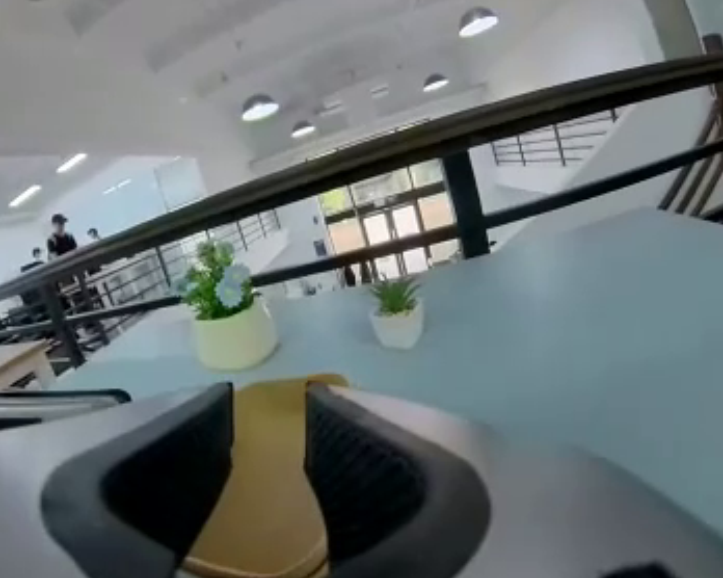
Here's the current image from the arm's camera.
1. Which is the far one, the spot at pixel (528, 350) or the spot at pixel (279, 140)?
The spot at pixel (279, 140)
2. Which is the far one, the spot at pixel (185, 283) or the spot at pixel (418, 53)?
The spot at pixel (418, 53)
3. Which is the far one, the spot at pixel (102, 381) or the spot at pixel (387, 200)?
The spot at pixel (387, 200)
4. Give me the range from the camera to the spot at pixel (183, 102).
4.0 m
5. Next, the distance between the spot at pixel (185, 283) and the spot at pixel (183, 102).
5.3 m
